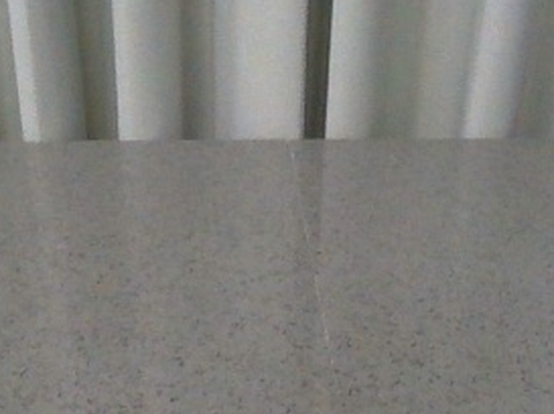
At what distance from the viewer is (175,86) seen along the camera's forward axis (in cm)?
70.7

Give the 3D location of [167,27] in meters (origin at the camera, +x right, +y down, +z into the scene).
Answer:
(-0.092, -0.148, 0.684)

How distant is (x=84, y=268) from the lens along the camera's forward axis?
484 millimetres

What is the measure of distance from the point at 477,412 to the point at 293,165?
31.6 cm

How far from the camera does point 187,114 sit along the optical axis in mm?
733

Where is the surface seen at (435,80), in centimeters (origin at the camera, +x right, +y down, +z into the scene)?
(13.8, -11.0, 74.3)

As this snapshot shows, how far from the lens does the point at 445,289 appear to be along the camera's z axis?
0.48 meters

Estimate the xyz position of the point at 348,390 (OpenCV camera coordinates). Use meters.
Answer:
(0.034, 0.088, 0.384)

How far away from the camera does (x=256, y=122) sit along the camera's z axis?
0.73m

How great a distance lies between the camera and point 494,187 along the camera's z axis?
0.62 m

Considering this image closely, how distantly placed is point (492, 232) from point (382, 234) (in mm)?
73

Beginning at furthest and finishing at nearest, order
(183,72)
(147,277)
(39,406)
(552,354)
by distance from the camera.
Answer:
(183,72) → (147,277) → (552,354) → (39,406)

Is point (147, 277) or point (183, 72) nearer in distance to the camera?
point (147, 277)

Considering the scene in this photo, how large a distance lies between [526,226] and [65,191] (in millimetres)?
325

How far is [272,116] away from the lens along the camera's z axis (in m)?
0.72

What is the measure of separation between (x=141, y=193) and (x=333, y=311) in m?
0.20

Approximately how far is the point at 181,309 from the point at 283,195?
17.2 centimetres

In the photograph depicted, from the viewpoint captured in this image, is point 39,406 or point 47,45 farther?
point 47,45

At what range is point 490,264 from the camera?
0.51 meters

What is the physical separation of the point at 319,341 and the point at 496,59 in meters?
0.39

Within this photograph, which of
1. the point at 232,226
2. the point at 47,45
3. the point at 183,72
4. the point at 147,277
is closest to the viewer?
the point at 147,277

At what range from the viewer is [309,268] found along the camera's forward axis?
495mm

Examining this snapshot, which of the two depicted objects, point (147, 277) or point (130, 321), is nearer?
point (130, 321)
